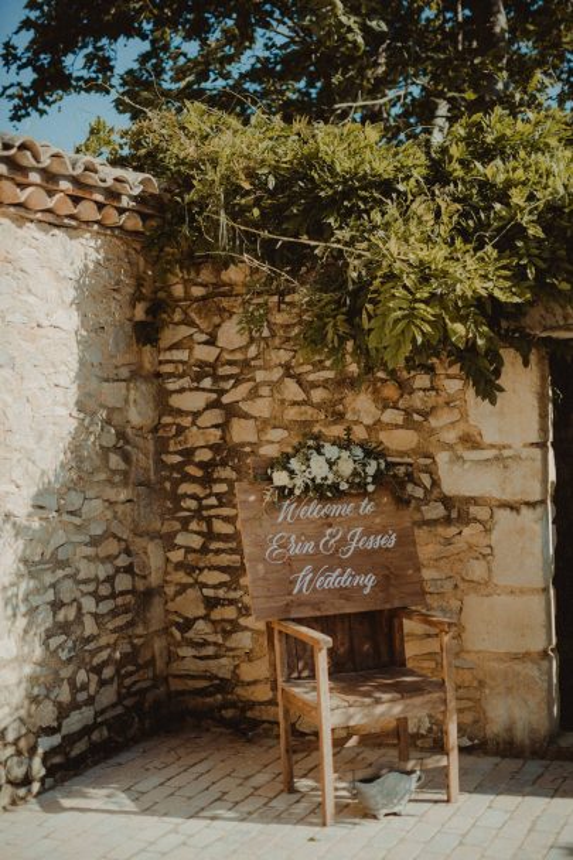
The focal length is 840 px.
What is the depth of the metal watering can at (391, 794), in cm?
392.0
